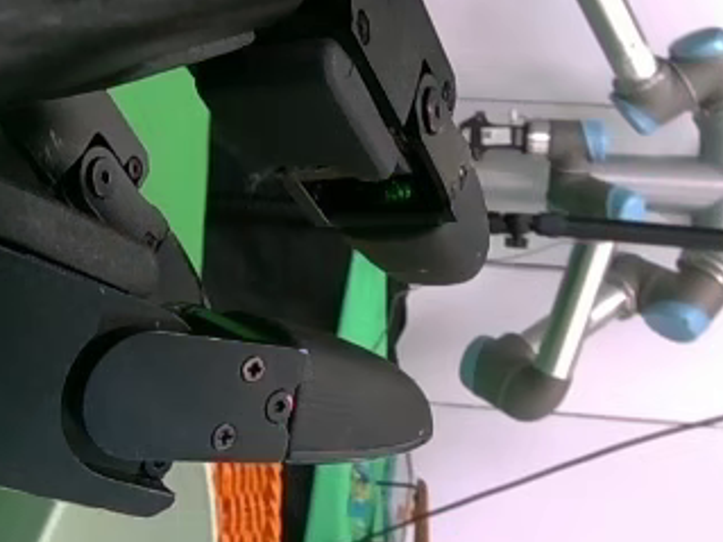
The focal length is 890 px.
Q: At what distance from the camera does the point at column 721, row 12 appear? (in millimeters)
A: Looks like 2080 millimeters.
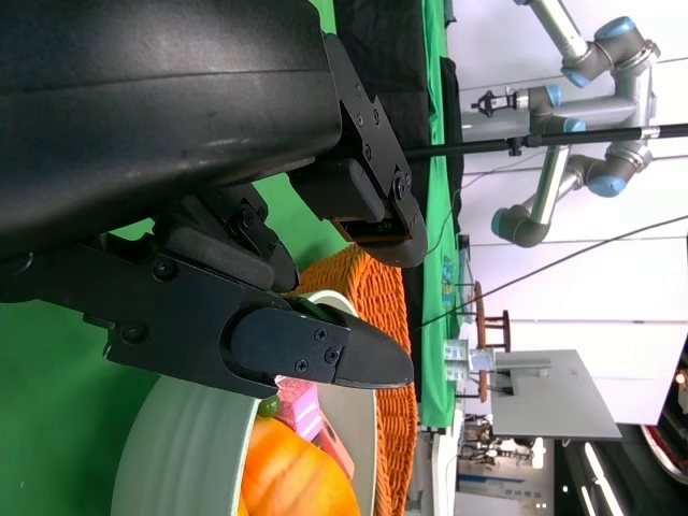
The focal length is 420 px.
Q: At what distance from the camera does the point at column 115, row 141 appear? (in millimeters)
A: Looks like 60 millimeters.
